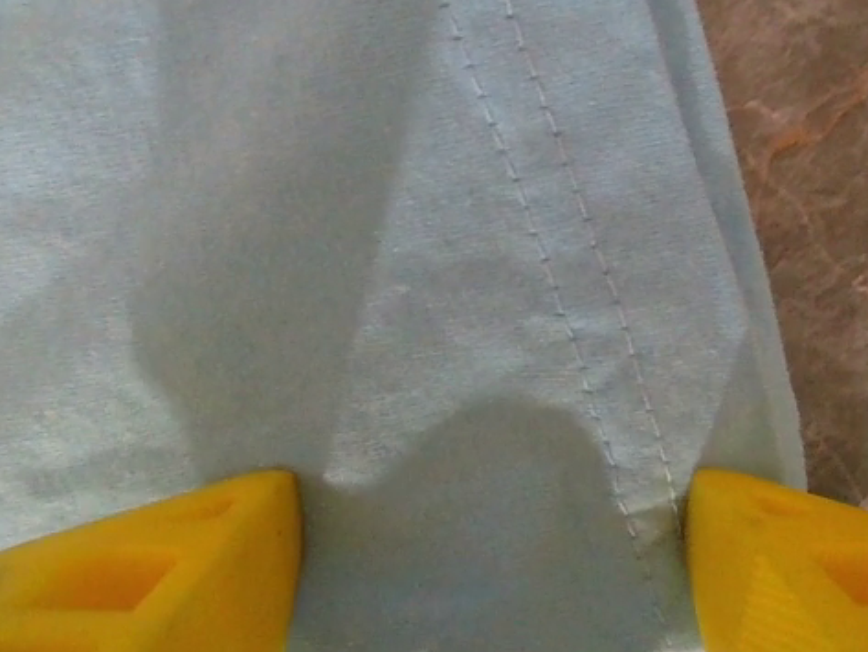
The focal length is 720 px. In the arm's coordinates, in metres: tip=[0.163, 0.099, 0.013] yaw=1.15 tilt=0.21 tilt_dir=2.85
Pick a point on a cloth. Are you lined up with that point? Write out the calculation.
Cloth: at (314, 151)
Where the gripper would land: (494, 502)
Gap right in the image: about -0.021 m
Gap up in the image: about 0.045 m
Image right, in the arm's axes = (cos(yaw), sin(yaw)) = (cos(1.15), sin(1.15)) = (0.408, 0.913)
Image up, in the arm's axes = (-sin(yaw), cos(yaw)) = (-0.913, 0.408)
Move = gap right * image right + gap up * image up = -0.021 * (0.408, 0.913) + 0.045 * (-0.913, 0.408) = (-0.050, -0.001) m
Goal = tip + move = (0.163, 0.099) + (-0.050, -0.001) = (0.113, 0.098) m
Length of the move = sqrt((-0.050)^2 + (-0.001)^2) = 0.050 m
Lined up (within 0.02 m)? 0.050 >= 0.02, so no
